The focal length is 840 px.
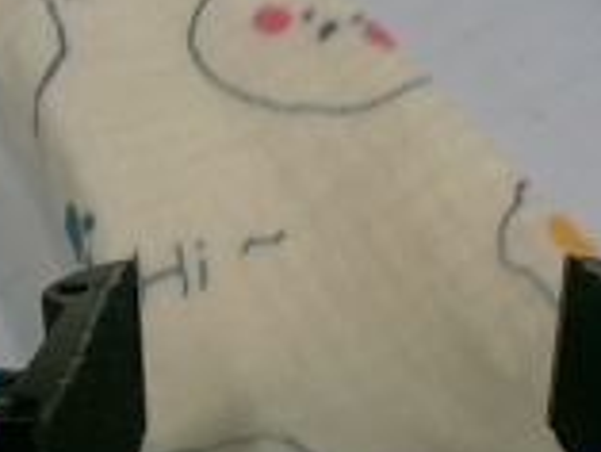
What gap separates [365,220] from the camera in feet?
0.414

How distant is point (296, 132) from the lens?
0.140 m

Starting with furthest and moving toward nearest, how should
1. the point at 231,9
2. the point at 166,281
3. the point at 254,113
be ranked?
the point at 231,9 > the point at 254,113 > the point at 166,281

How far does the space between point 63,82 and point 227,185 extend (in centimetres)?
4.2

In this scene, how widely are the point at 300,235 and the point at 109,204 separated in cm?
2.9

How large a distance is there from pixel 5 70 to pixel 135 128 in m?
0.038

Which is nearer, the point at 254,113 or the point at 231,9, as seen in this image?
the point at 254,113

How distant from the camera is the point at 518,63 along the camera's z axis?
0.185 m

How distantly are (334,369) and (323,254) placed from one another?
0.067 ft

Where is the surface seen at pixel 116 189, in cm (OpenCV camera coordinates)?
(-2.8, -0.5, 12.7)

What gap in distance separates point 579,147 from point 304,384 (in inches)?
3.64

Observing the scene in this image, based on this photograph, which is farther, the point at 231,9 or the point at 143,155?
the point at 231,9

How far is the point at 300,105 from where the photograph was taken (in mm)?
144

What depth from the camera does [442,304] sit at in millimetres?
116

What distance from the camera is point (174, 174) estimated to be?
0.427ft

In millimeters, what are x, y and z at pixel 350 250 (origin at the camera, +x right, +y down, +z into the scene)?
(7, 4, 123)

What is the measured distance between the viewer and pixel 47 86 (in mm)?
150

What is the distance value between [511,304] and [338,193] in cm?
3.2

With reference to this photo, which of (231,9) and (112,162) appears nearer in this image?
(112,162)

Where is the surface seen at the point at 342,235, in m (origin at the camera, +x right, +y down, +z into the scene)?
(0.006, 0.002, 0.124)

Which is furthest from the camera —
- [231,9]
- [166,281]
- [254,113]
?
[231,9]

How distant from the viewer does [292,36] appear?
15.6cm

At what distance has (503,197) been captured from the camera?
12.5 centimetres
